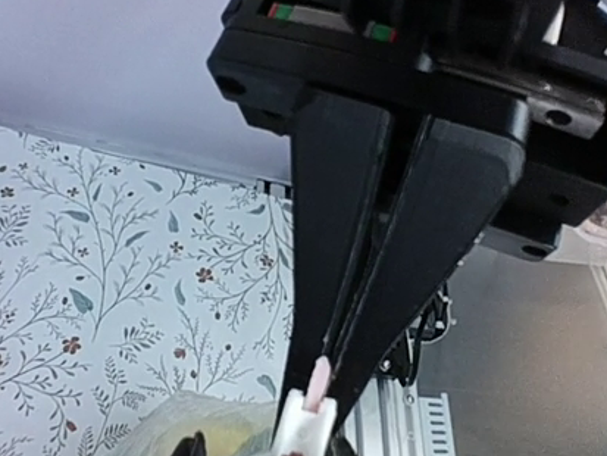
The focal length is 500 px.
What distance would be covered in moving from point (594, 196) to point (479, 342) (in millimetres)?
534

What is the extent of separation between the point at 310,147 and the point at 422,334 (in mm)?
517

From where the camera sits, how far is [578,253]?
0.73m

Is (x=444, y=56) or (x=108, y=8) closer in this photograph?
(x=444, y=56)

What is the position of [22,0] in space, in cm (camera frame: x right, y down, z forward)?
(-33.0, -26.9, 48.7)

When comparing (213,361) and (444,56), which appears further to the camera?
(213,361)

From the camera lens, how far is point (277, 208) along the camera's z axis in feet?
2.06

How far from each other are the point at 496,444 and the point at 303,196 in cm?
52.8

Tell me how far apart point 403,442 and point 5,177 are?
531 millimetres

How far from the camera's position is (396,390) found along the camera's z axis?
0.51 meters

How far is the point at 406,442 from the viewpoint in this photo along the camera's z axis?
1.567 ft

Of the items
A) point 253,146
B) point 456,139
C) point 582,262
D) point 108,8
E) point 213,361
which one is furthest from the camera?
point 582,262

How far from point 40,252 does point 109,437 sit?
0.21 metres

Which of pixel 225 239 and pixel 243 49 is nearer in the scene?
pixel 243 49

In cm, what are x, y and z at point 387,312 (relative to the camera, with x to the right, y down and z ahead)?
(1.6, 1.6, 9.4)

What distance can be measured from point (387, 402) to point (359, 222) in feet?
1.48

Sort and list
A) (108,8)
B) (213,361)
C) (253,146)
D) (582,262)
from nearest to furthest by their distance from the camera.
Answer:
(213,361) < (108,8) < (253,146) < (582,262)

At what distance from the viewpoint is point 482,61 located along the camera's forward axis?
9.7cm

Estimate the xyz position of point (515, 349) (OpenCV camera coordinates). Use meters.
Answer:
(0.280, 0.160, 0.611)

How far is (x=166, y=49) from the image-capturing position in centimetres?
55.4

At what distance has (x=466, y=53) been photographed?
0.320 feet

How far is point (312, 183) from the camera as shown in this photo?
3.82 inches

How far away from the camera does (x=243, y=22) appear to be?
105 millimetres
